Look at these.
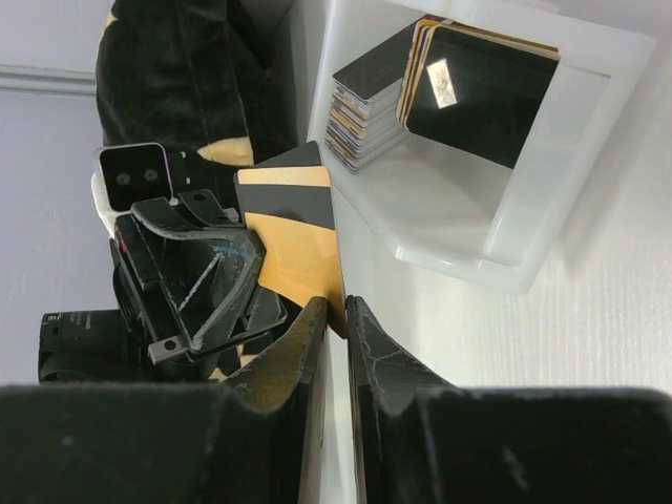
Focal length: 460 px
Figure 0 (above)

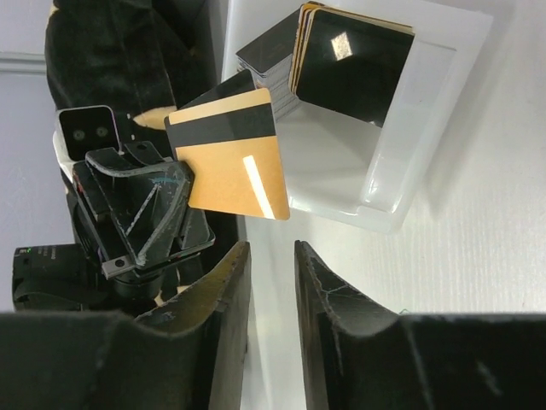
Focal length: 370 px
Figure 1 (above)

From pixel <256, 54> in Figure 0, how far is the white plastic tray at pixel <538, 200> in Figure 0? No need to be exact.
462 mm.
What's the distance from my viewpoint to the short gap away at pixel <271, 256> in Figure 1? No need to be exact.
446 mm.
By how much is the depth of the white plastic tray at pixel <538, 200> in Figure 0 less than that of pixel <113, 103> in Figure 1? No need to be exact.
252 mm.
